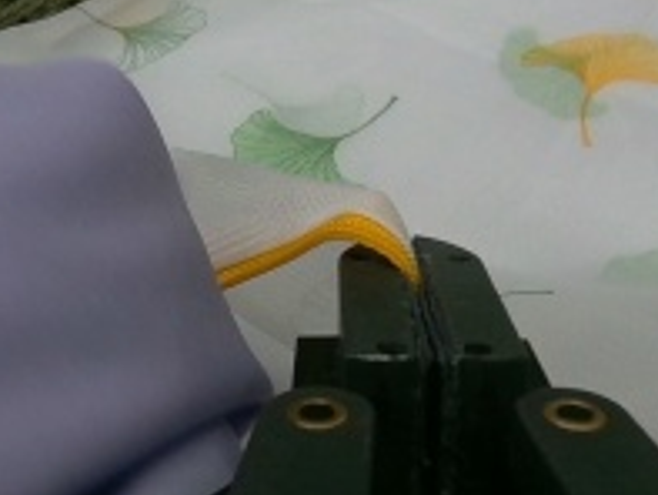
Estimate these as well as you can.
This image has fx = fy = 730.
Question: How far into the scene is the surface at x=572, y=108, counting from the camera? I need it in cm. Tell me briefly.
Answer: The surface at x=572, y=108 sits about 24.5 centimeters away.

Question: how far away is the surface at x=606, y=469 from the camera in this shot
I need it in cm. Tell me briefly.
Answer: Close to 6.2 centimeters.

Question: How far would I have to move to get from the surface at x=619, y=95 to the surface at x=31, y=21 in a straight line? I need it in cm. Tell me briefly.
Answer: Just about 22.7 centimeters.

Question: camera to the surface at x=506, y=65 distance pls
I need it in cm. Tell me briefly.
Answer: It's about 26.5 centimeters away.

Question: How far off is the surface at x=31, y=21 from whoever took this picture? I need it in cm. Tell me briefly.
Answer: The depth is 29.2 centimeters.

Question: Is the surface at x=556, y=466 or the surface at x=619, y=95 the nearer one? Tell me briefly.
Answer: Closer: the surface at x=556, y=466

